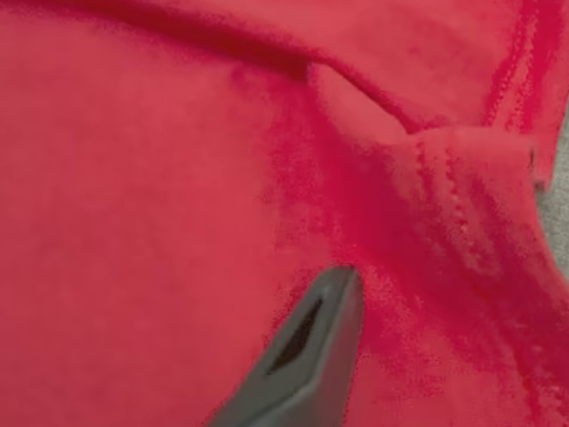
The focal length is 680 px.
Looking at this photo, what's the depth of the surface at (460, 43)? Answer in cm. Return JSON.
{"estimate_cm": 15.4}
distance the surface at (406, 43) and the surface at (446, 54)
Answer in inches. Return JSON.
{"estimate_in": 0.4}
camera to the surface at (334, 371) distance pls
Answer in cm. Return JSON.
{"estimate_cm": 9.0}
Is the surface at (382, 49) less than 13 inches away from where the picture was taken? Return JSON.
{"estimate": true}
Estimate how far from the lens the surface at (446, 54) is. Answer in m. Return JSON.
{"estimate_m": 0.152}
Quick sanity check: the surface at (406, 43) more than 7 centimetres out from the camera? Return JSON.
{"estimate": true}
